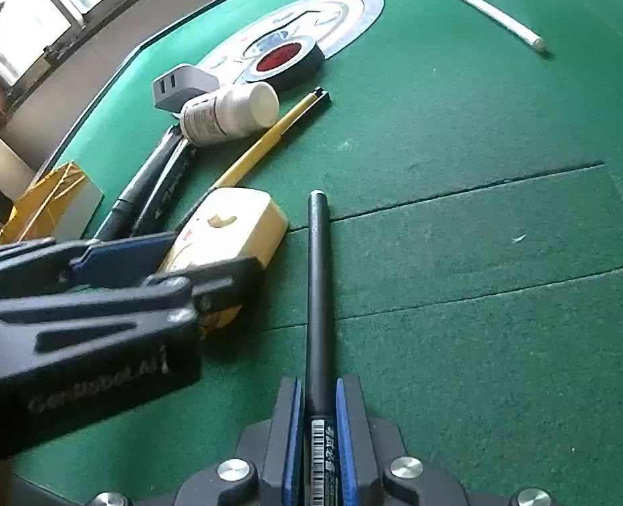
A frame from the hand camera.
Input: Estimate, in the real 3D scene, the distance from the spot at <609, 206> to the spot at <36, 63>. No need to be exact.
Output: Close to 2.12 m.
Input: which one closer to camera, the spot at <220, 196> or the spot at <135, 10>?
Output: Closer: the spot at <220, 196>
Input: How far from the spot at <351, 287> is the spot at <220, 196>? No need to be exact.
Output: Somewhere around 0.08 m.
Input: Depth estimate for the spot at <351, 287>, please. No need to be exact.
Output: It's about 0.15 m away.
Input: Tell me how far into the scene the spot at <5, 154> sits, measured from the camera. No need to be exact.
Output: Approximately 1.51 m.
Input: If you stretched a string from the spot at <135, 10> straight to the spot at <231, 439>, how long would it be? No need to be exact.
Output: About 1.59 m apart.
